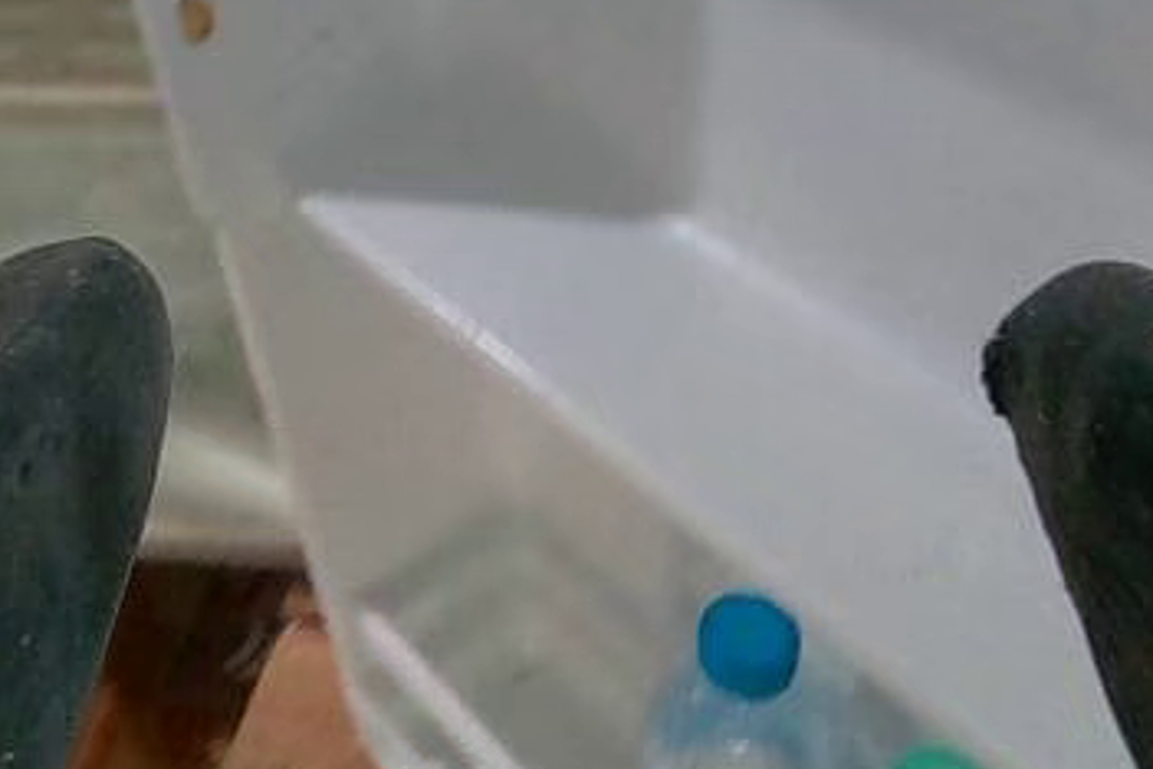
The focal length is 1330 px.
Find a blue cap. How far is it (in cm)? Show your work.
Location: (744, 629)
Edges: (698, 645), (799, 645)
Size in pixels = 799 - 698 = 101 px
Actual size ≈ 3.0 cm
Depth = focal length * actual size / size in pixels = 1330 * 3.0 / 101 = 39.5 cm
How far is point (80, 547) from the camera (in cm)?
8.0
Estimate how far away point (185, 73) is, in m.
0.375
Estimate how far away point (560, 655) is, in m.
0.509
